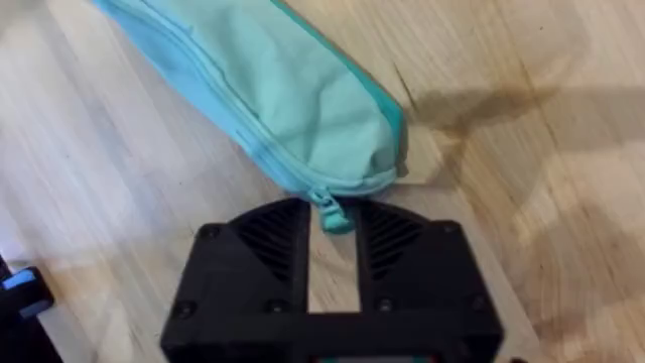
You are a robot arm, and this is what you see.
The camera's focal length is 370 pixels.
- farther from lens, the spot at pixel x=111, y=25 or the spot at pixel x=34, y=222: the spot at pixel x=34, y=222
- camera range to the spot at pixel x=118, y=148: 32.2 centimetres
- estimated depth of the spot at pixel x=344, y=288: 28.5 centimetres
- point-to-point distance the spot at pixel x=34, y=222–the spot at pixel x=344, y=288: 32.2 centimetres
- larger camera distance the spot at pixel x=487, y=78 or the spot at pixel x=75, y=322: the spot at pixel x=75, y=322
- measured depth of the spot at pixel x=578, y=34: 21.1 centimetres
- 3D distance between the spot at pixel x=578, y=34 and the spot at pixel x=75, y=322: 50.0 centimetres
